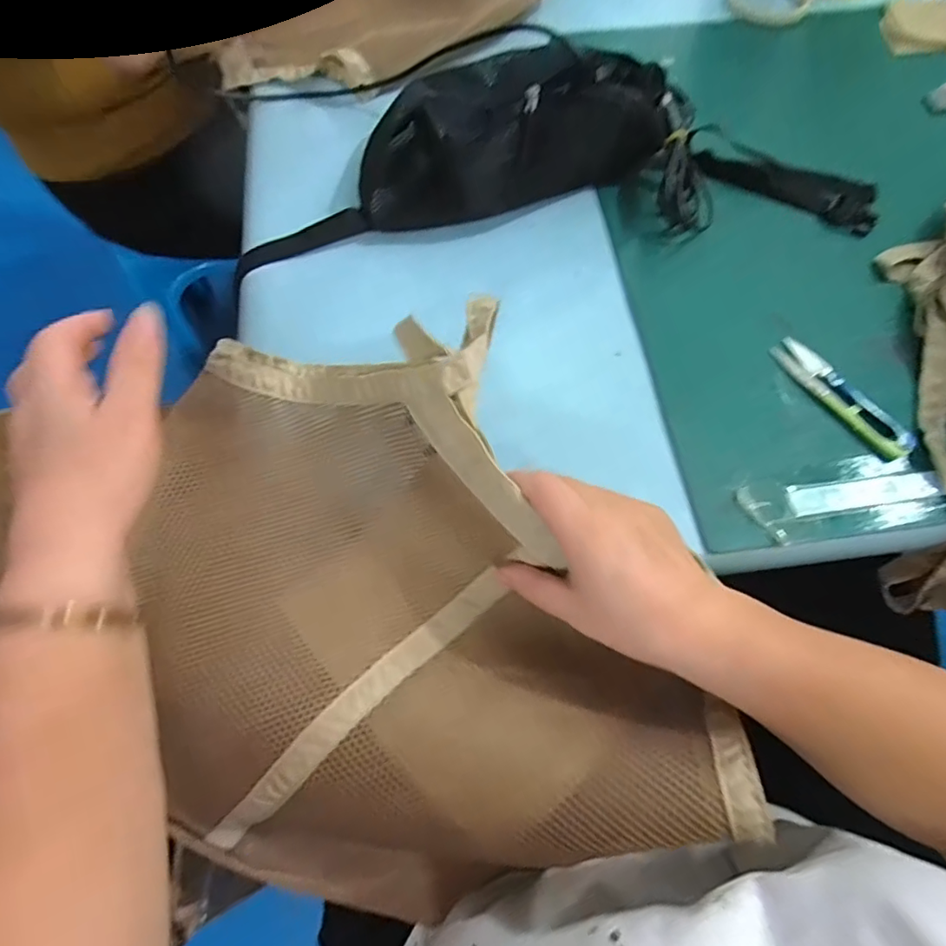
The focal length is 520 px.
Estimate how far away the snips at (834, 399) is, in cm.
40.6
